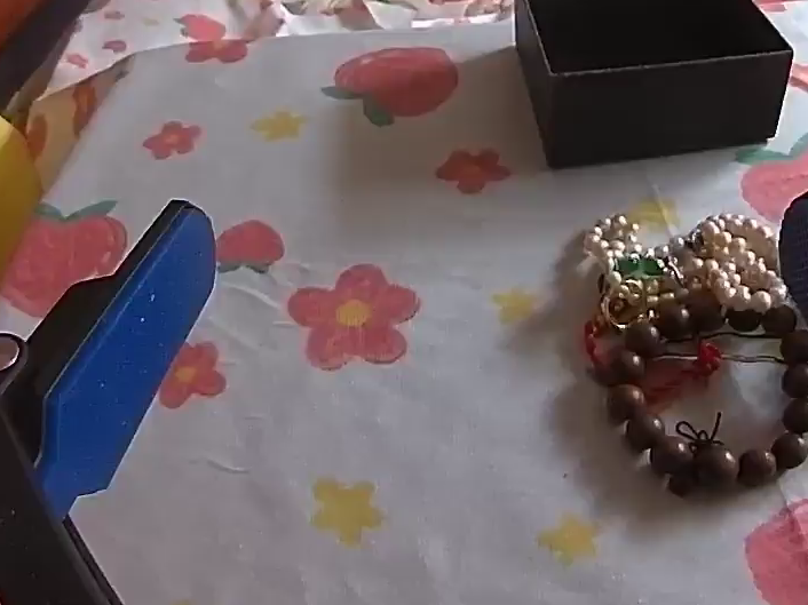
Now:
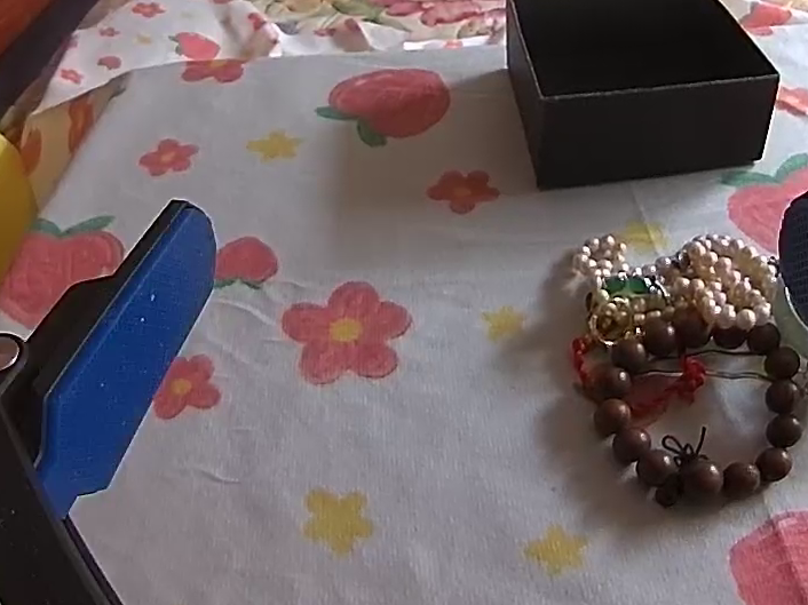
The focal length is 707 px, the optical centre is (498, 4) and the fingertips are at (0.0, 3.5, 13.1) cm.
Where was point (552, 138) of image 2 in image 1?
[562, 116]
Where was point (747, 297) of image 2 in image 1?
[762, 279]
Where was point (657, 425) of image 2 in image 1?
[672, 410]
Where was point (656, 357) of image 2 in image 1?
[670, 340]
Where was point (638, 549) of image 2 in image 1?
[653, 538]
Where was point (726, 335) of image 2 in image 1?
[741, 317]
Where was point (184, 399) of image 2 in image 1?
[189, 387]
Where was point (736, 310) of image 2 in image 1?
[751, 292]
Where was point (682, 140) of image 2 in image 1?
[694, 117]
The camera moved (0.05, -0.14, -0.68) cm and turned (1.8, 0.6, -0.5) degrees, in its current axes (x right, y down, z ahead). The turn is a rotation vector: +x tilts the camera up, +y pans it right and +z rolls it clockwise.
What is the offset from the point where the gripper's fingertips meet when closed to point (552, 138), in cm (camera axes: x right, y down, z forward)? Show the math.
In image 1: (562, 116)
Lens distortion: small
Corrected for the turn = (562, 116) rotated by (-1.8, -0.6, 0.5) degrees = (554, 139)
Disparity in x = 554 - 552 = 2 px, too small to triangulate
Depth by eye ≈ 33.3 cm
Right of the camera = (x - centre x) * depth / focal length = (552 - 498) * 33.3 / 707 = 2.5 cm
Down from the camera = (y - centre y) * depth / focal length = (138 - 4) * 33.3 / 707 = 6.3 cm
From the fingertips = (right, down, depth) - fingertips = (2.5, 6.3, 33.3) - (0.0, 3.5, 13.1) = (2.5, 2.8, 20.2) cm
Between the fingers? no
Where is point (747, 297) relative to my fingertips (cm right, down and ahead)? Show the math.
In image 1: (762, 279)
Lens distortion: too large to triangulate
Depth by eye ≈ 25.6 cm
Right of the camera ≈ 10.1 cm
Down from the camera ≈ 11.9 cm
From the fingertips = (right, down, depth) - fingertips = (10.1, 11.9, 25.6) - (0.0, 3.5, 13.1) = (10.1, 8.4, 12.5) cm
Between the fingers? no
